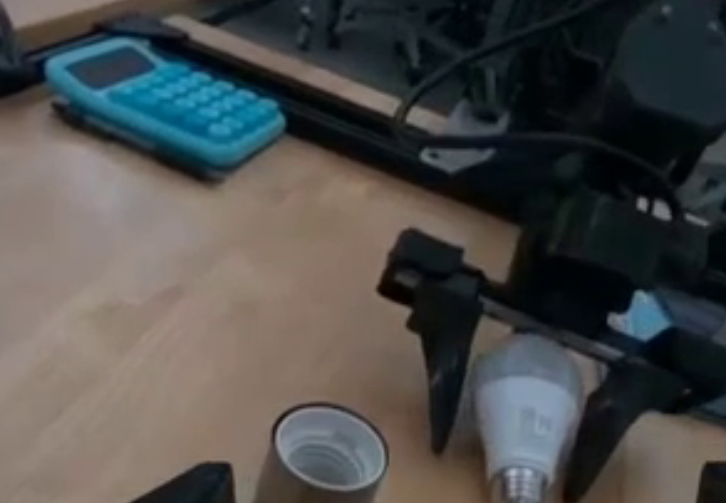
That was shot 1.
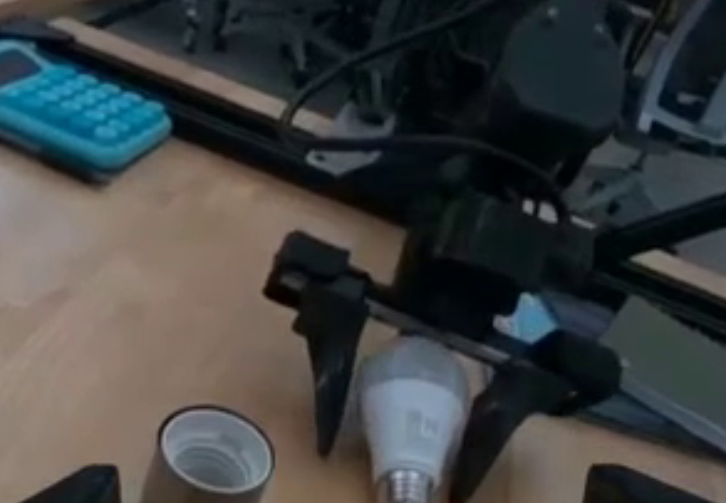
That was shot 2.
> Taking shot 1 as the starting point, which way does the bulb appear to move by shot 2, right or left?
Left.
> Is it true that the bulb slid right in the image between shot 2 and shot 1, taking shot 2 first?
Yes.
